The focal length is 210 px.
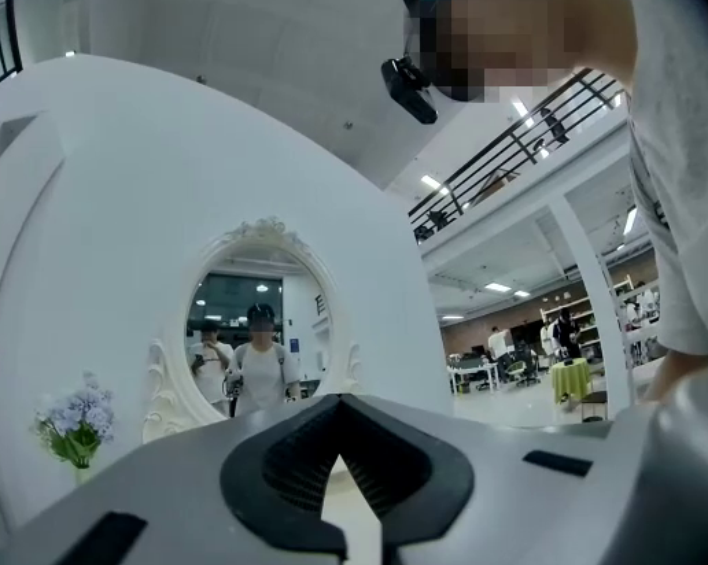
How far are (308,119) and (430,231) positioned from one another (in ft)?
10.55

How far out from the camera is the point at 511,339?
6.04 m

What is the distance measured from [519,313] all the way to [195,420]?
821.5 cm

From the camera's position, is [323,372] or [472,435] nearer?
[472,435]

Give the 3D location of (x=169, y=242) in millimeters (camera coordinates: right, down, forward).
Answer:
(-548, -128, 480)

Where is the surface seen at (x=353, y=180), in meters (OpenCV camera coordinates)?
(0.002, -0.609, 1.165)

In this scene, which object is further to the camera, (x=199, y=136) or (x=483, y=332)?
(x=483, y=332)

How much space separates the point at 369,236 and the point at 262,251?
1.750 feet

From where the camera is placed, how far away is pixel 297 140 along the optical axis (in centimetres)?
103.3

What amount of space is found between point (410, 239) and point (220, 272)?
1.07 meters

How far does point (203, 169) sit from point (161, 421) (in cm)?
84.1

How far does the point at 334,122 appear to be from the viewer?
354.9 centimetres

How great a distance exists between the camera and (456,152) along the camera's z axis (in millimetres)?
3928

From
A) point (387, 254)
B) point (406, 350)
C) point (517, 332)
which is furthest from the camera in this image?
point (517, 332)

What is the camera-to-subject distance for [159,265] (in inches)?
17.61

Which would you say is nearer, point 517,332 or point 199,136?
point 199,136

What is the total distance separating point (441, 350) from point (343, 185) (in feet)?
3.38

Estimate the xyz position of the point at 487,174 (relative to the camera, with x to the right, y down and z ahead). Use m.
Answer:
(2.178, -1.740, 2.876)

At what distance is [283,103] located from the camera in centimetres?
310.6

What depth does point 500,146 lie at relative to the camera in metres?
2.79

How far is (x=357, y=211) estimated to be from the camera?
1.03 meters

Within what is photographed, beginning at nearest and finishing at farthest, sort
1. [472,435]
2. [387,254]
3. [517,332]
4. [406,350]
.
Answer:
[472,435]
[406,350]
[387,254]
[517,332]

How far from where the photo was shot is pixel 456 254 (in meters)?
3.08
